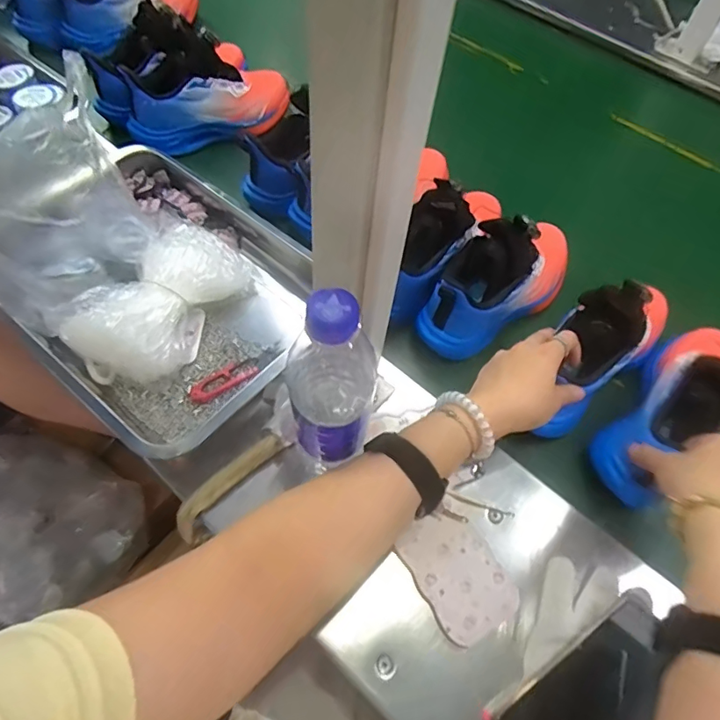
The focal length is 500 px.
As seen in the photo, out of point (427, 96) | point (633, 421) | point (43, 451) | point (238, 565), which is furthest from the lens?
point (43, 451)

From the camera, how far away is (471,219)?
0.56 metres

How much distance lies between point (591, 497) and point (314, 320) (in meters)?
0.37

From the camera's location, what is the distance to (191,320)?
52.1 cm

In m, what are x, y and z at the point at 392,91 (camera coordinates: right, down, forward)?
(0.016, -0.129, 0.243)

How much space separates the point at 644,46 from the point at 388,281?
3.044ft

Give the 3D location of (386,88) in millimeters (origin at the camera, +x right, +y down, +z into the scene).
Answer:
(13, -131, 243)

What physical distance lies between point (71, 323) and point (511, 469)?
425 millimetres

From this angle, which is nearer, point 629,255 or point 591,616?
point 591,616

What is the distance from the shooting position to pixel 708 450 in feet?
1.19

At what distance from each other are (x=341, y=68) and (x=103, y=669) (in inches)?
10.98

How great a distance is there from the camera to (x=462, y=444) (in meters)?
0.37

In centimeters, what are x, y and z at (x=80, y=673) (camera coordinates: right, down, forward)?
(-10.7, 12.0, 19.2)

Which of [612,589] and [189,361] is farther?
[189,361]

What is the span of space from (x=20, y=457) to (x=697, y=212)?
1.34 metres

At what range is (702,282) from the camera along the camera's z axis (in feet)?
3.39

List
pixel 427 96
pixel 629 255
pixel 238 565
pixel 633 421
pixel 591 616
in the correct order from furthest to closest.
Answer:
pixel 629 255, pixel 633 421, pixel 591 616, pixel 238 565, pixel 427 96

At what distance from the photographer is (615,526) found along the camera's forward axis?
1.561ft

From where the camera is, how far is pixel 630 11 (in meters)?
1.00

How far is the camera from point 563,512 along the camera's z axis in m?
0.46

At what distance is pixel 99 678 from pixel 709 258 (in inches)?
47.20

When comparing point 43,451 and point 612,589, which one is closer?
point 612,589

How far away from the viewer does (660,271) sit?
107.9 centimetres
